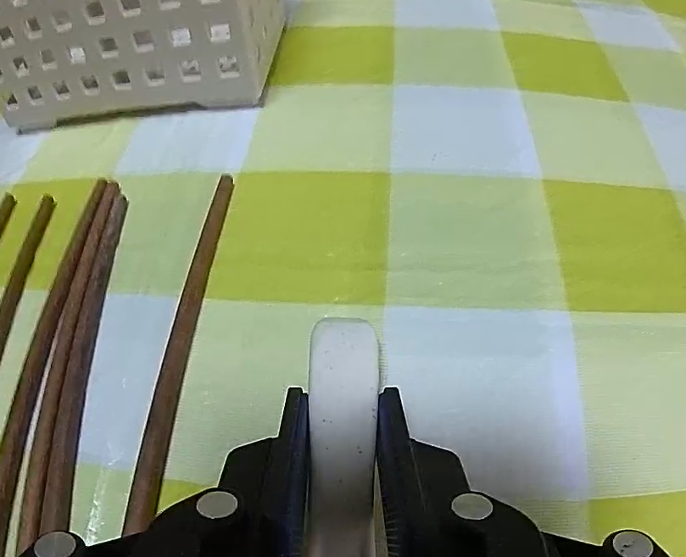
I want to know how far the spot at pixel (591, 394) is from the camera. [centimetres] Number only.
13.4

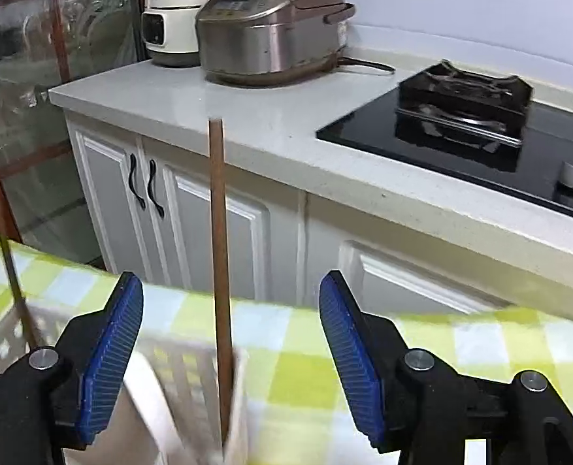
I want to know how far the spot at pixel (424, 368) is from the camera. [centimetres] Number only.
8.2

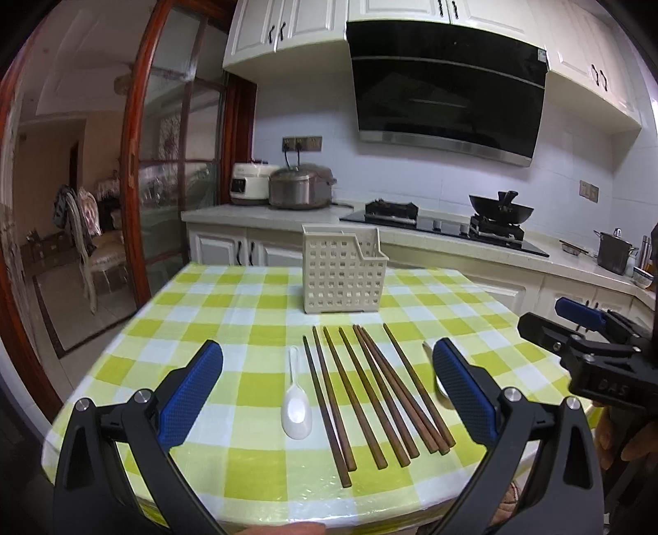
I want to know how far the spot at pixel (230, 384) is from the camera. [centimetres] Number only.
27.5

